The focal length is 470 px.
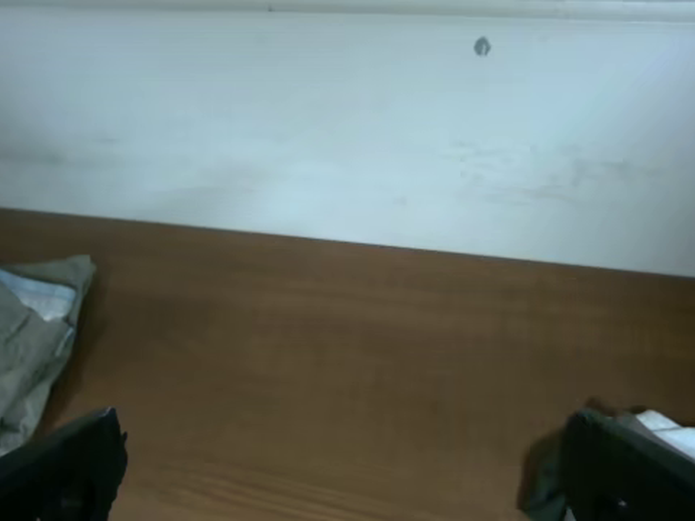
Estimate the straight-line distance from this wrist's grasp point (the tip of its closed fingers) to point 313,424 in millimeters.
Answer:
521

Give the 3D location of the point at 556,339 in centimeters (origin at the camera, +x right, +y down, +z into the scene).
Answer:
(29.2, 11.0, 65.9)

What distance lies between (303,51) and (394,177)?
214 millimetres

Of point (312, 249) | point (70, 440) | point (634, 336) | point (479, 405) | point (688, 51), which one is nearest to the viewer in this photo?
point (70, 440)

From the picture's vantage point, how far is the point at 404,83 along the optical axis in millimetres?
569

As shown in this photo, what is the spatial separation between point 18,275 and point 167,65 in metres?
0.400

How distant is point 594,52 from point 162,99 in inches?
21.25

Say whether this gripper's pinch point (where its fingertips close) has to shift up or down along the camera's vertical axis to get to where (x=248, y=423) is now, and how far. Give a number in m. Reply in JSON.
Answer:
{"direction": "down", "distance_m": 0.170}

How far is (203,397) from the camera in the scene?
0.614 metres

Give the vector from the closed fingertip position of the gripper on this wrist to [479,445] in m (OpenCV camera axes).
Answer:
(0.160, 0.187, 0.470)

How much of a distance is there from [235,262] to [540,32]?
0.536 meters

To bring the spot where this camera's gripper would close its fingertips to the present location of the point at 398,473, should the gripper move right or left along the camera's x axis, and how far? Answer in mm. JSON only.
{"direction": "right", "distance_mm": 61}

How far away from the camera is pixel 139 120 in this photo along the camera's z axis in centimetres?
67.7

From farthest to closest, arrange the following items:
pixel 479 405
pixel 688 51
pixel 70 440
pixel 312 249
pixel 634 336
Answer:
pixel 312 249 > pixel 634 336 > pixel 479 405 > pixel 688 51 > pixel 70 440

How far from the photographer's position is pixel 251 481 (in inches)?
21.33

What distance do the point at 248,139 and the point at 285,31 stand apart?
0.572 feet

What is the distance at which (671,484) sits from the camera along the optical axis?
66mm

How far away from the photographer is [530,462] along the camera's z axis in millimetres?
549

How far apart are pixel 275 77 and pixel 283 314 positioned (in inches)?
13.02

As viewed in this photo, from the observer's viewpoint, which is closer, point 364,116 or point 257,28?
point 257,28

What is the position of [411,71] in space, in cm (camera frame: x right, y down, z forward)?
(7.6, -22.4, 55.7)

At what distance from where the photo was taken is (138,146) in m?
0.716

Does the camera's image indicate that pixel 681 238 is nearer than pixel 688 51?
No

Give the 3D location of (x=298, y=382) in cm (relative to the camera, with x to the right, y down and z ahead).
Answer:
(-6.5, 16.3, 62.5)

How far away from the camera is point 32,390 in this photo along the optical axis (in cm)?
59.4

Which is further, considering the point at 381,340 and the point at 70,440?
the point at 381,340

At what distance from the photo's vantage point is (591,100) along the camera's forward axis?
548 millimetres
